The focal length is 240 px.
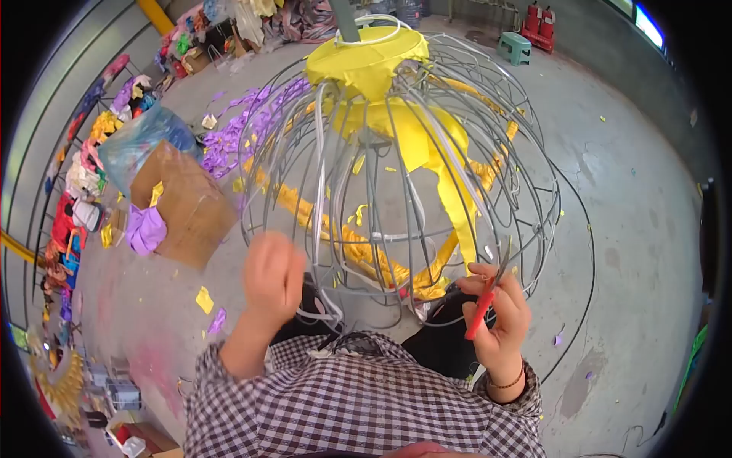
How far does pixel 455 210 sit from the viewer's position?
362mm

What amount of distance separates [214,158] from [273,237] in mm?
1809

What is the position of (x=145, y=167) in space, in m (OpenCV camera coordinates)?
(-1.502, -0.495, 1.087)

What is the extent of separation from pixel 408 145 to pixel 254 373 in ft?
1.393

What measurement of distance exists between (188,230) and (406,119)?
1.257 metres

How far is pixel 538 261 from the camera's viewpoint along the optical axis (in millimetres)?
290

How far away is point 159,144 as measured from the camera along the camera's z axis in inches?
39.94

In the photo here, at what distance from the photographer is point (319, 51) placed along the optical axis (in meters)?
0.310

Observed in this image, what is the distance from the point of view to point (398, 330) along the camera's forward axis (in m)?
0.902

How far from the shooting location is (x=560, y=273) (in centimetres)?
80.1

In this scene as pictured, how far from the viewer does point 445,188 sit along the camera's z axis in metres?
0.351

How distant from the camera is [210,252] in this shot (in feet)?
4.276

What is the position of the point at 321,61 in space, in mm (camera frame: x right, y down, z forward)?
(-57, -275, 288)

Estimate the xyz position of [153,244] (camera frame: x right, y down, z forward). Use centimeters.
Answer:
(-100.8, 3.4, 83.2)

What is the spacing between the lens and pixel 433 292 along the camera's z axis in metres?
0.468
